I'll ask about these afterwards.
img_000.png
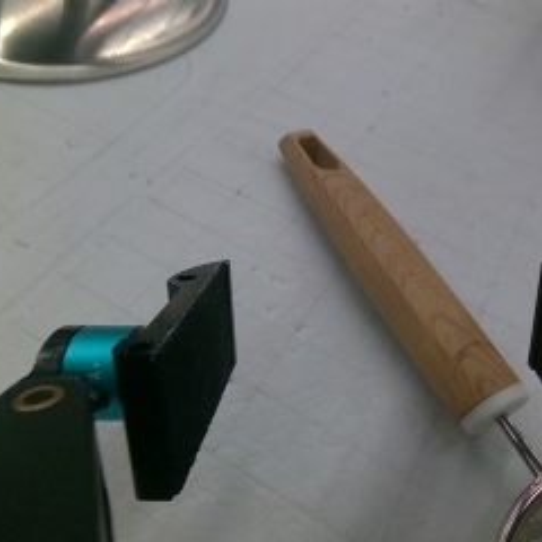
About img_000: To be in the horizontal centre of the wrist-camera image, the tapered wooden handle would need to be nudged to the left.
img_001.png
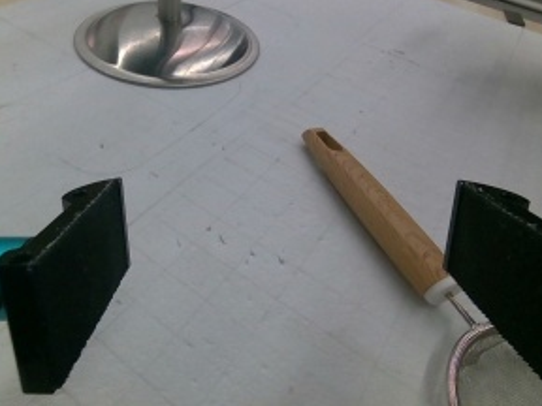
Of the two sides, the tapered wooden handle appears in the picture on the right.
